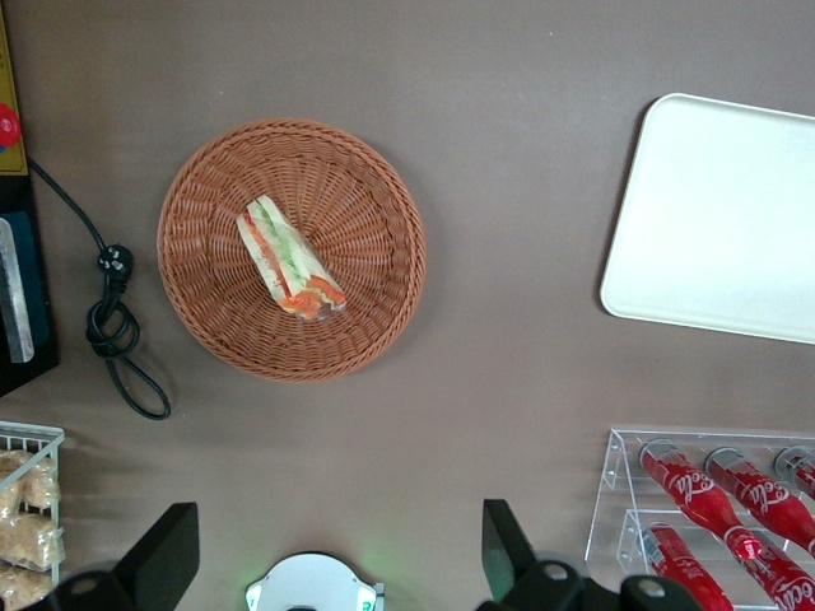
- Estimate depth: the basket at [369, 178]. Use inches.
- 21.8 inches
- Tell me the width of the basket at [369, 178] in the real world. Use inches.
- 11.6 inches
- How far do you reckon the basket at [369, 178] is from the sandwich at [290, 257]? Use inches.
- 5.2 inches
